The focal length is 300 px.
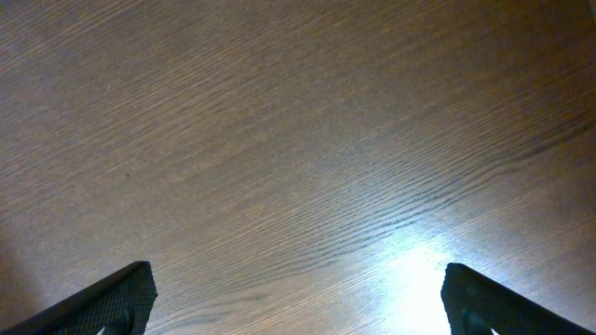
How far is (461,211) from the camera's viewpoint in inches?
11.30

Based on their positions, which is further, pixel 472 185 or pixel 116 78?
pixel 472 185

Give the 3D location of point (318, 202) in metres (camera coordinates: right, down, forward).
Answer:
(0.022, 0.033, 0.277)

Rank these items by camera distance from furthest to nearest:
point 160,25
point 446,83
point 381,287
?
point 381,287, point 446,83, point 160,25

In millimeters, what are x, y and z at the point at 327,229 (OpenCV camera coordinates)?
(30, 59, 282)

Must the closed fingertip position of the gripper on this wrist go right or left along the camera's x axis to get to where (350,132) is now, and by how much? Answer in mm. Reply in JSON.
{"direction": "right", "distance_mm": 49}

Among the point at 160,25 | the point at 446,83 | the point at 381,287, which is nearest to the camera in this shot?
the point at 160,25

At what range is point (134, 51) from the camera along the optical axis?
0.245 meters

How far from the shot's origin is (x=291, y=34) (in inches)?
9.86

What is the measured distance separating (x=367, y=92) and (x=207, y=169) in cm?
15.5

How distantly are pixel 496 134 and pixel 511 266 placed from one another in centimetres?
13.6

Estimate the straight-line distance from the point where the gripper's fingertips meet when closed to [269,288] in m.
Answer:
0.212

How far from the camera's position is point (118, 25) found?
241 mm

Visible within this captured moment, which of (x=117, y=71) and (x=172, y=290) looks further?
(x=172, y=290)

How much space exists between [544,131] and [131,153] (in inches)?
14.72

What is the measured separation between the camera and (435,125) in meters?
0.271

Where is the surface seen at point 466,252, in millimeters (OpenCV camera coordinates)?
(168, 85, 295)

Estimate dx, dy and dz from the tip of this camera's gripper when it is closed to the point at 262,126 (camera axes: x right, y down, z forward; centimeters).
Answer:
(-2.8, -7.0, 16.7)

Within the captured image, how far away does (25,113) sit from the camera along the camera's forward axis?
0.248 m

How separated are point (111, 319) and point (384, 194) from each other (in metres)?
0.241

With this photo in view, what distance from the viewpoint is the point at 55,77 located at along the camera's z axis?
0.803 ft

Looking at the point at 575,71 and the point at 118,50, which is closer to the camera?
the point at 118,50

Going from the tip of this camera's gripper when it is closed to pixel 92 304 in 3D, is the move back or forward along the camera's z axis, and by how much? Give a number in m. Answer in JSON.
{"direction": "back", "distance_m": 0.027}

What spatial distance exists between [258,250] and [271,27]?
0.645ft

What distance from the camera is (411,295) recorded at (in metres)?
0.298

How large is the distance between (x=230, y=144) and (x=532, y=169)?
0.929 ft

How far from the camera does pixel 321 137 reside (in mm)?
267
